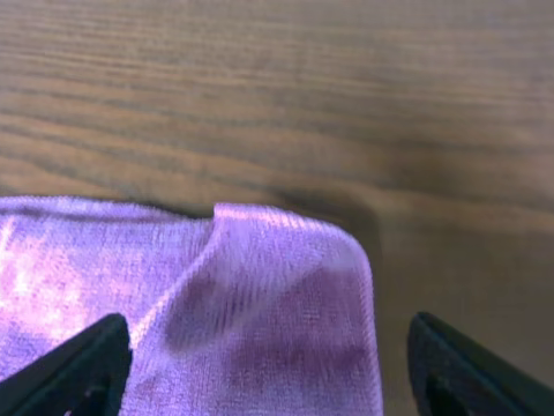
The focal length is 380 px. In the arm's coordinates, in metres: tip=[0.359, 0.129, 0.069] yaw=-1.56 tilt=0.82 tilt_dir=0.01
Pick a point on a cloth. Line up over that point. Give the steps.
Cloth: at (237, 288)
Spot straight below the gripper: (264, 351)
Offset right in the image ≈ -0.012 m
Offset up in the image ≈ 0.024 m
Image right, in the arm's axes = (cos(yaw), sin(yaw)) = (cos(-1.56), sin(-1.56)) = (0.011, -1.000)
Image up, in the arm's axes = (-sin(yaw), cos(yaw)) = (1.000, 0.011)
Move = offset right × image right + offset up × image up = -0.012 × (0.011, -1.000) + 0.024 × (1.000, 0.011) = (0.024, 0.012) m
New position = tip + move = (0.359, 0.129) + (0.024, 0.012) = (0.383, 0.141) m
Length of the move = √(0.024² + 0.012²) = 0.027 m
Already lined up (within 0.02 m)? 0.027 ≥ 0.02, so no
